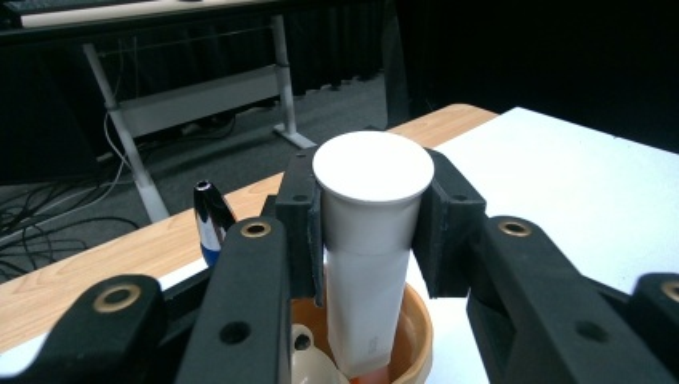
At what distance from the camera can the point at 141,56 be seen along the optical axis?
162.3 cm

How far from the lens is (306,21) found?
6.921ft

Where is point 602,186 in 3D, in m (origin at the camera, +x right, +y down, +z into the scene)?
(0.259, -0.006, 0.338)

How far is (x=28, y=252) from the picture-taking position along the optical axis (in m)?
1.259

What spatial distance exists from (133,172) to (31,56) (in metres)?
0.502

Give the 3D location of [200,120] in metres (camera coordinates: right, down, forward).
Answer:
(-0.790, -0.411, 1.982)

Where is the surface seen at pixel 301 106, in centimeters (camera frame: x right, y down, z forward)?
(-24.2, -55.9, 225.1)

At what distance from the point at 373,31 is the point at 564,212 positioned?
244.0cm

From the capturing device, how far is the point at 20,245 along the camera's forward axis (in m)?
1.293

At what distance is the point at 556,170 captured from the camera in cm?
36.4

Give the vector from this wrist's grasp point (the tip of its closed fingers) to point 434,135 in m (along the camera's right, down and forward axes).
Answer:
(0.121, -0.081, 0.367)

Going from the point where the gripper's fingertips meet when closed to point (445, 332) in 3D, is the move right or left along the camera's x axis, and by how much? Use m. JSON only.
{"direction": "right", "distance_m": 0.058}

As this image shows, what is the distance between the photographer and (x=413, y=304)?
14.7 centimetres

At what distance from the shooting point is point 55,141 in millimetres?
1328

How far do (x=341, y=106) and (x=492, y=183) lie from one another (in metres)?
1.960

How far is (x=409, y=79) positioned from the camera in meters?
1.364

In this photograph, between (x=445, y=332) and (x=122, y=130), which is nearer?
(x=445, y=332)

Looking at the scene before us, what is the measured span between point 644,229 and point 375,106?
2.007m

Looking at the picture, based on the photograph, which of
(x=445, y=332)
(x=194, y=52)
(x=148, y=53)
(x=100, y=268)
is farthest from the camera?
(x=194, y=52)

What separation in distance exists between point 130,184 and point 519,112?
5.422 ft

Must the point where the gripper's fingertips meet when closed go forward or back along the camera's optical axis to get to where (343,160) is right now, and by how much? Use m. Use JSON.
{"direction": "back", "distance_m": 0.032}

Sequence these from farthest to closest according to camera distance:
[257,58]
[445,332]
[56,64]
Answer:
[257,58] → [56,64] → [445,332]

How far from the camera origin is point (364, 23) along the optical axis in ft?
7.794

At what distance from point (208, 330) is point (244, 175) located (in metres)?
1.612

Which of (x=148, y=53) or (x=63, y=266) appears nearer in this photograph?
(x=63, y=266)

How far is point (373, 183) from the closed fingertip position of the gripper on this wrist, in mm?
40

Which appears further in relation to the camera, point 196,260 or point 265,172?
point 265,172
